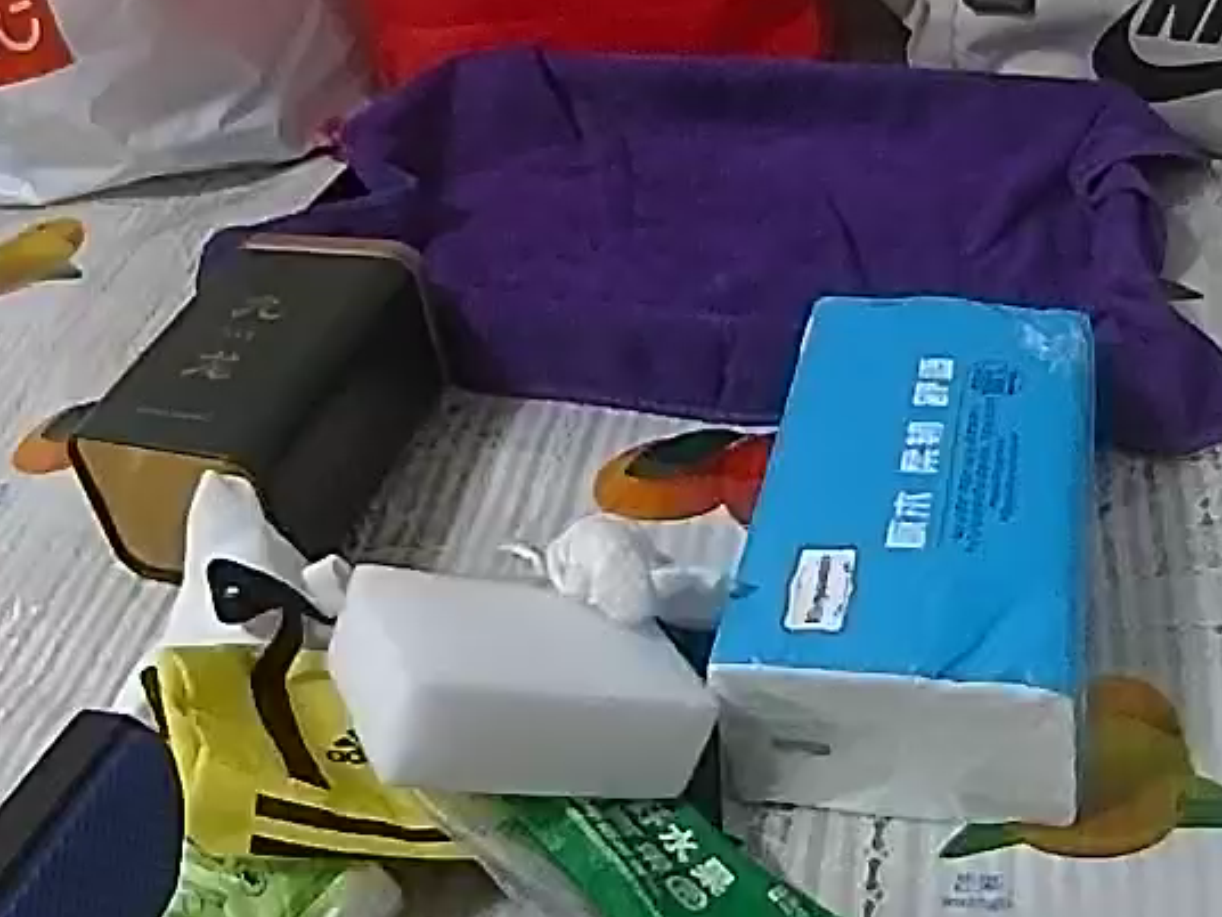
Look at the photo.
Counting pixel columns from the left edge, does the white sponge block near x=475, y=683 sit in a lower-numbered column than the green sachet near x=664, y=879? Yes
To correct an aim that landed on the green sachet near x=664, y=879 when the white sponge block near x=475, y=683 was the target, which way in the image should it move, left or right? Left
